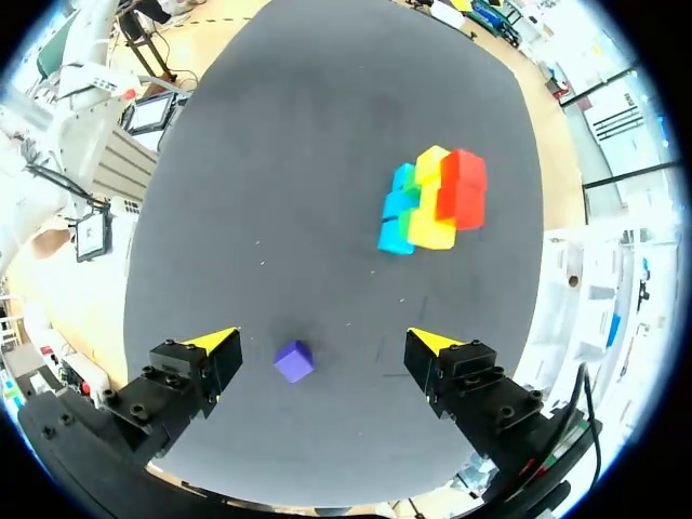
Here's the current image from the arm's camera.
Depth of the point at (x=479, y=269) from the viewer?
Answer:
Approximately 28.0 cm.
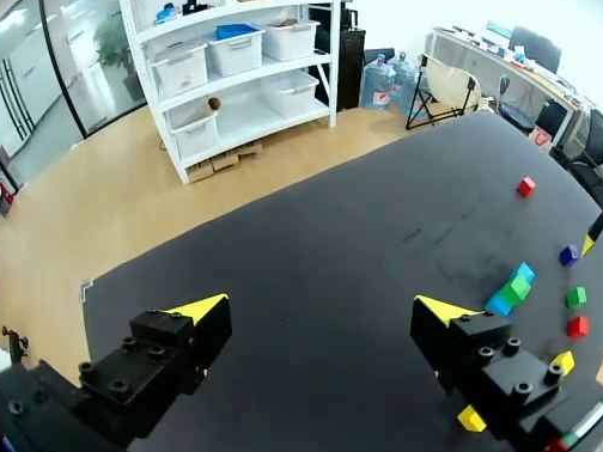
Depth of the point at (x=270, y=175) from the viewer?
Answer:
Approximately 147.4 cm.
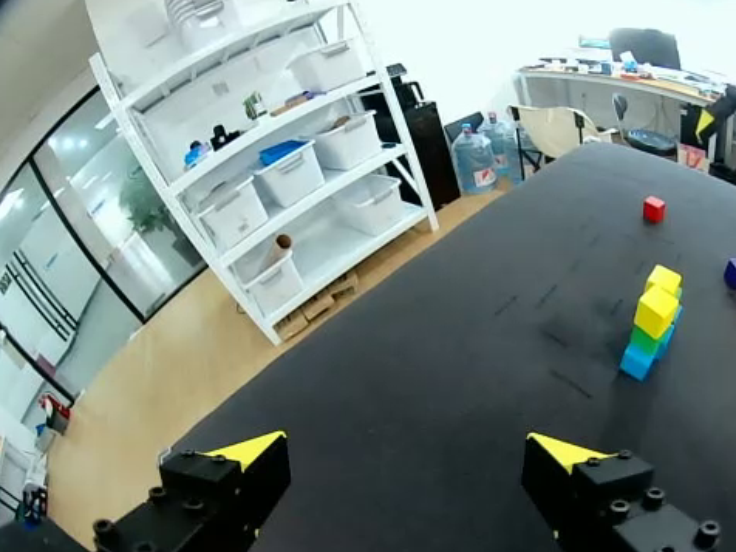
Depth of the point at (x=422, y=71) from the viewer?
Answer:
Approximately 192.8 cm.
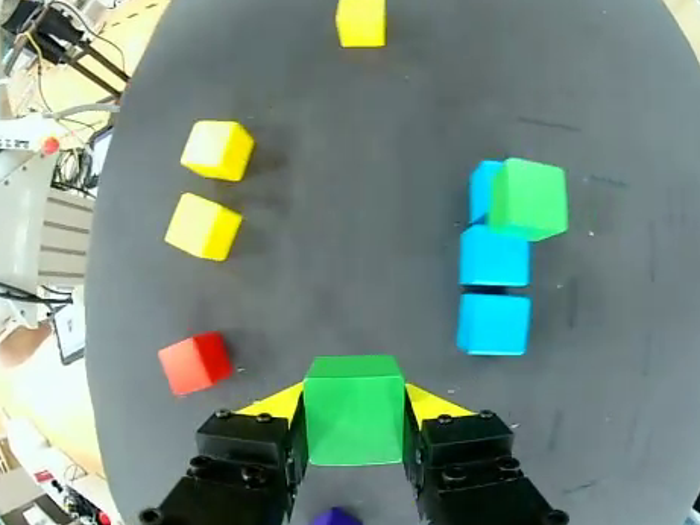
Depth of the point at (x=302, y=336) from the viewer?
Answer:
Approximately 18.6 cm.
